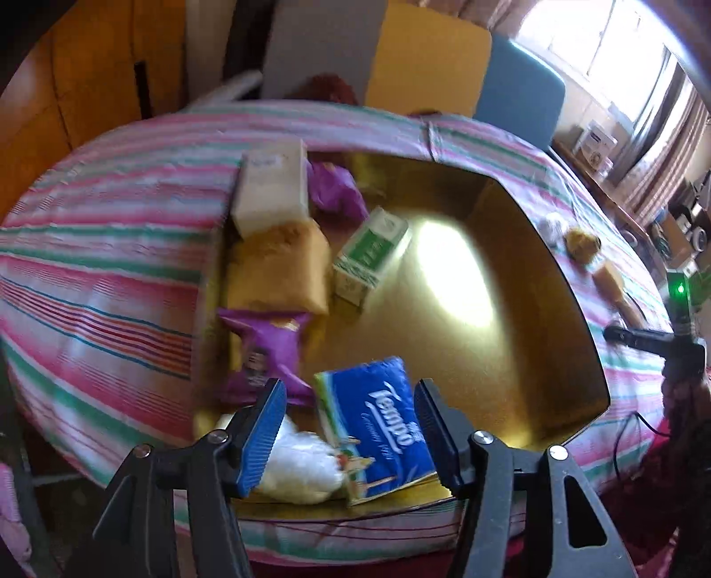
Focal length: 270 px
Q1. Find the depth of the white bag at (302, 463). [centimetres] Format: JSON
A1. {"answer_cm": 10.9}

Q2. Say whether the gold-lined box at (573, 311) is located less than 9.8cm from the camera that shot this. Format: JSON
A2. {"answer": false}

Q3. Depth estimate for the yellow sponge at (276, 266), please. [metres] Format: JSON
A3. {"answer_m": 0.162}

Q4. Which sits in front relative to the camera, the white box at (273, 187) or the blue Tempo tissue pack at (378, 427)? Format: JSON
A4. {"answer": "blue Tempo tissue pack"}

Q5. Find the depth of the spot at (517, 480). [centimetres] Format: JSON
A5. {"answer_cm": 6.0}

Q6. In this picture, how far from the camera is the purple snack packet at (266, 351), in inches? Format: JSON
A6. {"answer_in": 5.4}

